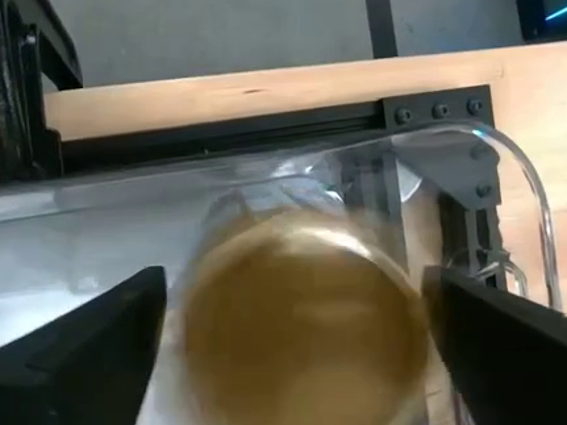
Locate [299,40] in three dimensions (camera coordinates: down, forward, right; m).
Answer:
(-0.432, 1.073, 0.037)

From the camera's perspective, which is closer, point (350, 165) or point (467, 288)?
point (467, 288)

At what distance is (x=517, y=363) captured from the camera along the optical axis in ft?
0.250

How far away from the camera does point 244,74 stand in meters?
0.205

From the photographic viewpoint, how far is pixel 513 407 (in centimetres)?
7.8

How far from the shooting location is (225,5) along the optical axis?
1018mm

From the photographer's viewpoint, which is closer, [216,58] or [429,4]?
[216,58]

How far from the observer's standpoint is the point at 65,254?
7.33 inches

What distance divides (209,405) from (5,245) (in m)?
0.131

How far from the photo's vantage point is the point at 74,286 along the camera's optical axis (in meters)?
0.188

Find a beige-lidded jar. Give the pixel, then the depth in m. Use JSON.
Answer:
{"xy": [300, 317], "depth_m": 0.109}

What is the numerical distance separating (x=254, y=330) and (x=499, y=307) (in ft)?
0.184

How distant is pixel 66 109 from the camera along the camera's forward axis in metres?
0.182

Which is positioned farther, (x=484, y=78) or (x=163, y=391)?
(x=484, y=78)

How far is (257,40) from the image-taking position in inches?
41.07

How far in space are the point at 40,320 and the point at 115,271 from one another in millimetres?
39

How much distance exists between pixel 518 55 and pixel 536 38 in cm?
118.9

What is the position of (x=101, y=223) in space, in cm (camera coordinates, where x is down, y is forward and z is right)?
(0.5, 19.0, -8.3)
